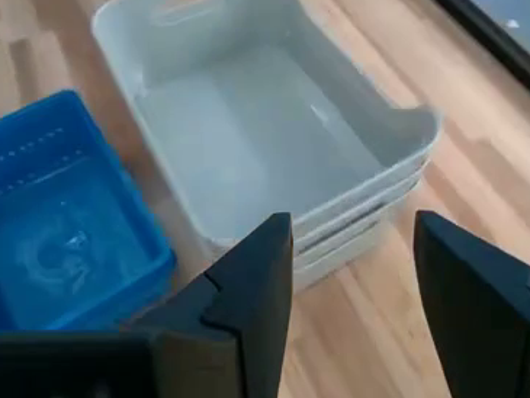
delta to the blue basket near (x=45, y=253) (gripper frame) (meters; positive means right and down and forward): -0.198, +0.128, +0.188
